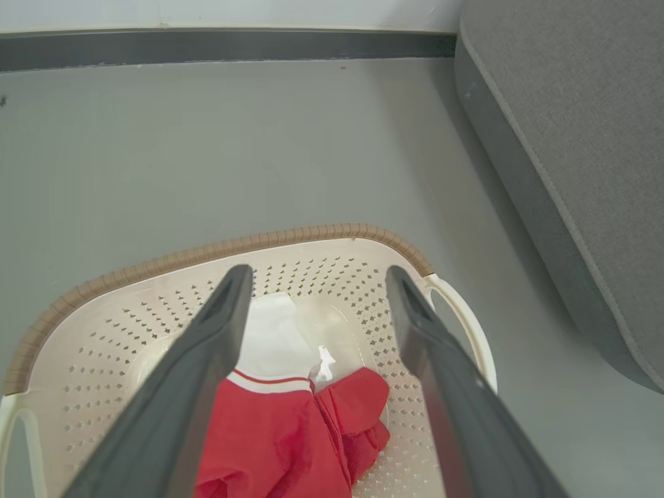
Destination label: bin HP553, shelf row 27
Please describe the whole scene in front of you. A cream-coloured plastic basket with small holes and a tan rim sits on a grey floor, with red and white fabric inside it. My two open gripper fingers reach in over the basket. A grey upholstered piece of furniture is at the upper right, and a wall with a dark strip along its base runs across the top.
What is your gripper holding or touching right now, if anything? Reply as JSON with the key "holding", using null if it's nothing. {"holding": null}
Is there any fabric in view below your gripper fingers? Yes, there is.
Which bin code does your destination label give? The destination label gives bin HP553.
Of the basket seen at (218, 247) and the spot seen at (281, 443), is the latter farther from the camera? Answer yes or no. yes
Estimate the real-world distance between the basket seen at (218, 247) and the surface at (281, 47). about 38 cm
